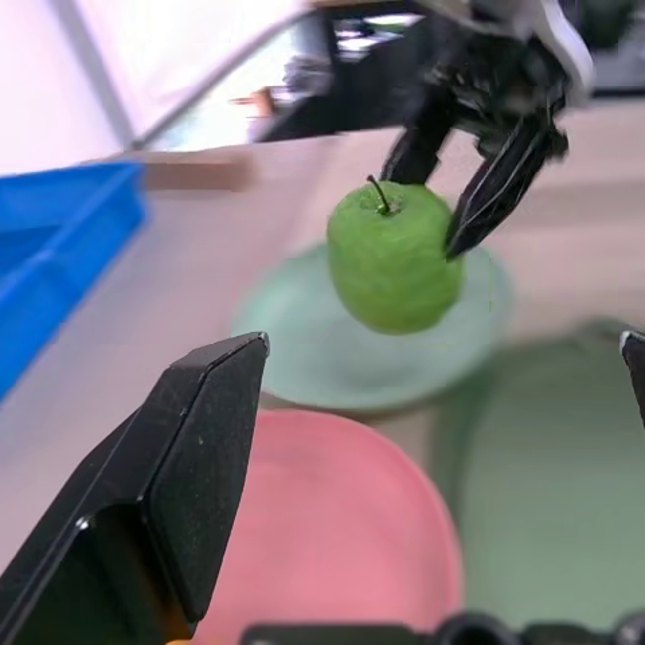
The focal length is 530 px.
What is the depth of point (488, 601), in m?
0.221
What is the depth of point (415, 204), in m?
0.251
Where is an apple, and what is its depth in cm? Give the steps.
Location: (395, 281)
Endpoints: (375, 181), (412, 332)
Size in pixels = √((412 - 375)² + (332 - 181)²) = 155 px
Actual size ≈ 7.8 cm
Depth = focal length × actual size / size in pixels = 530 × 7.8 / 155 = 26.7 cm
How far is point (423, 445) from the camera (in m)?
0.286
